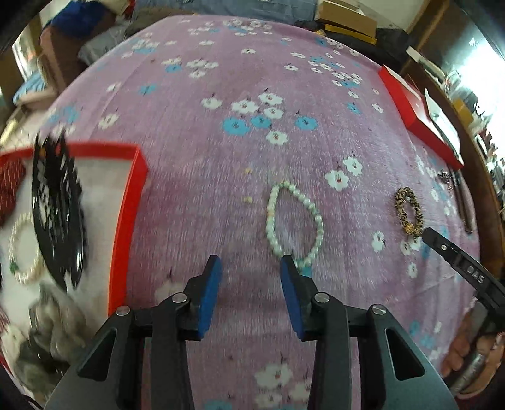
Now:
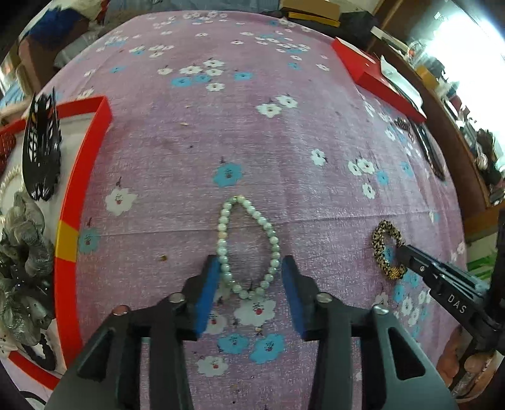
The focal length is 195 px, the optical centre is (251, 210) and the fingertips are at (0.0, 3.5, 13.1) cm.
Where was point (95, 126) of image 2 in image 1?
[131, 191]
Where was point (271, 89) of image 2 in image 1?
[337, 146]
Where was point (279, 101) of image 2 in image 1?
[346, 166]
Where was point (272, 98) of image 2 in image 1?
[339, 162]
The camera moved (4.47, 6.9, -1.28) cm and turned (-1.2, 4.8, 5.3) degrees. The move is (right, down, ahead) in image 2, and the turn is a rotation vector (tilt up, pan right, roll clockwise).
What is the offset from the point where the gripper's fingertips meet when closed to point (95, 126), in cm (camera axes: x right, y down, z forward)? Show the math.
In image 1: (131, 191)
Lens distortion: too large to triangulate
Estimated depth ~ 11.6 cm
Right of the camera ~ -13.5 cm
Down from the camera ~ -7.4 cm
Offset = (right, down, depth) - fingertips = (-13.5, -7.4, 11.6) - (0.0, 3.5, 13.1) = (-13.5, -10.9, -1.5) cm
Between the fingers? no
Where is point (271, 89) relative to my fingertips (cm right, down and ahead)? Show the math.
In image 1: (337, 146)
Lens distortion: too large to triangulate
Estimated depth ~ 20.5 cm
Right of the camera ~ 2.5 cm
Down from the camera ~ -15.0 cm
Offset = (right, down, depth) - fingertips = (2.5, -15.0, 20.5) - (0.0, 3.5, 13.1) = (2.5, -18.5, 7.4) cm
Between the fingers? no
